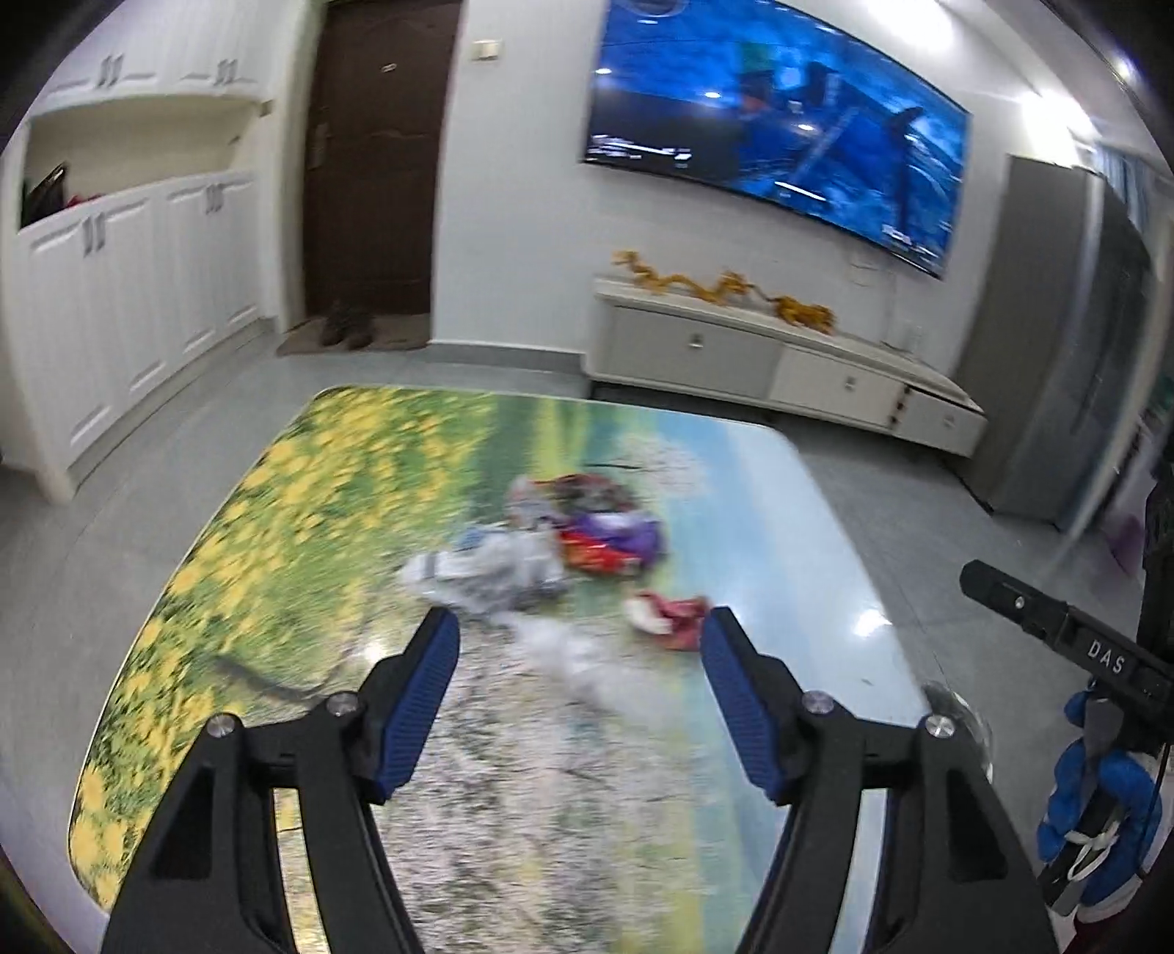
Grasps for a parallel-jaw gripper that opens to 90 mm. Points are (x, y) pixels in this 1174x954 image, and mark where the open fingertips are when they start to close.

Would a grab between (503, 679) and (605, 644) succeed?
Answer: Yes

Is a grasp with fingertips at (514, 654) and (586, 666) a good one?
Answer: No

